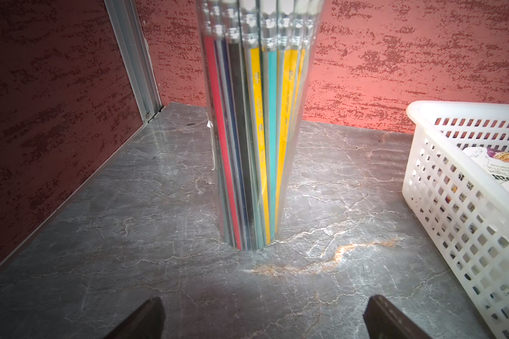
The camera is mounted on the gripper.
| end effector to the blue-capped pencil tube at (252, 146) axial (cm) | 7.0 |
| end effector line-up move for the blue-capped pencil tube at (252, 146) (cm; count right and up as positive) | (-0.8, 4.8) |
